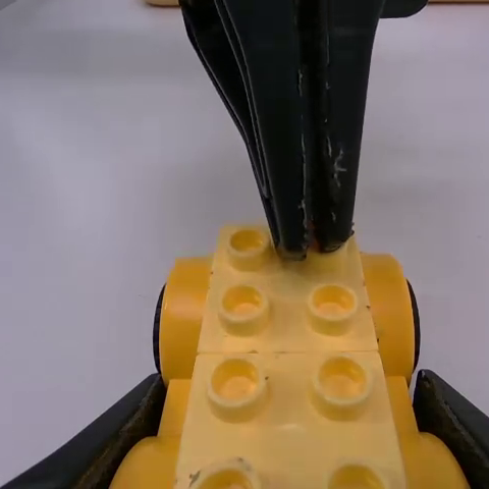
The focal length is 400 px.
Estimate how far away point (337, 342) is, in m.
0.07
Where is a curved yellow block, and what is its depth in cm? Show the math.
Pixel: (185, 289)
Endpoints: (169, 380), (191, 259)
Apparent size = sqrt((191 - 169)^2 + (380 - 259)^2) = 123 px
Real size ≈ 2.8 cm
Distance = focal length * real size / apparent size = 400 * 2.8 / 123 = 9.1 cm
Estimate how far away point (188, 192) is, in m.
0.17
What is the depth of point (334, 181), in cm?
7.1
